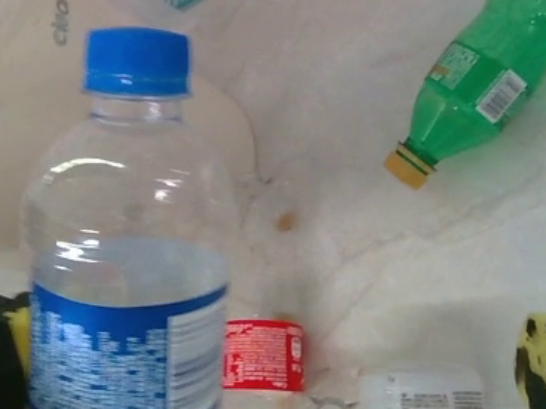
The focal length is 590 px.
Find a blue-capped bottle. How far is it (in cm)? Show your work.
Position in the image: (129, 214)
Opposite edges: (30, 253), (220, 253)
Size in pixels = 220 − 30 = 190 px
True size ≈ 5.3 cm
Depth = focal length × true size / size in pixels = 590 × 5.3 / 190 = 16.5 cm
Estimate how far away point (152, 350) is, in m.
0.15
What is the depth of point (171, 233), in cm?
15.9
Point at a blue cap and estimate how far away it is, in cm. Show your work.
Position in the image: (129, 61)
Opposite edges: (86, 59), (189, 64)
Size in pixels = √((189 − 86)² + (64 − 59)²) = 103 px
True size ≈ 2.9 cm
Depth = focal length × true size / size in pixels = 590 × 2.9 / 103 = 16.6 cm
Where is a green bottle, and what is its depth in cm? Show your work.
Position in the image: (533, 20)
Opposite edges: (447, 47), (522, 106)
Size in pixels = √((522 − 447)² + (106 − 47)²) = 95 px
True size ≈ 5.8 cm
Depth = focal length × true size / size in pixels = 590 × 5.8 / 95 = 36.0 cm
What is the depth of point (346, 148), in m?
0.48
